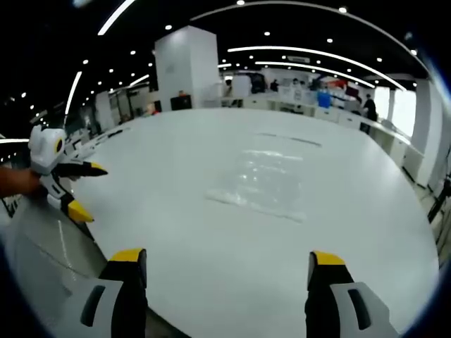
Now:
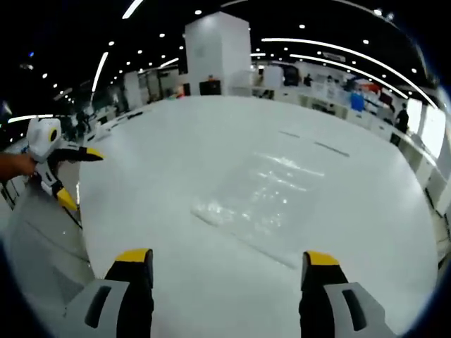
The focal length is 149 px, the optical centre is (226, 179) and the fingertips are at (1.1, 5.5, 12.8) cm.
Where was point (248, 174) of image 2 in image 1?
[237, 171]
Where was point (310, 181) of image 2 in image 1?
[294, 171]
